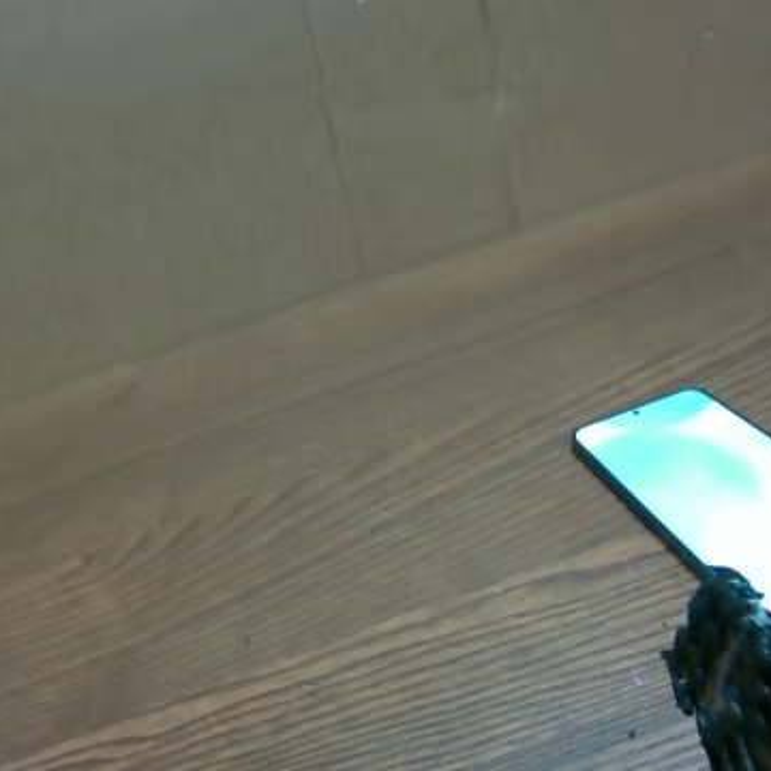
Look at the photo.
The phone is on the left or the right of the end effector?
right

If we only count the gripper's forward direction, how far is the phone from the fingertips? Report lengths in centimeters. Number only.
16.6

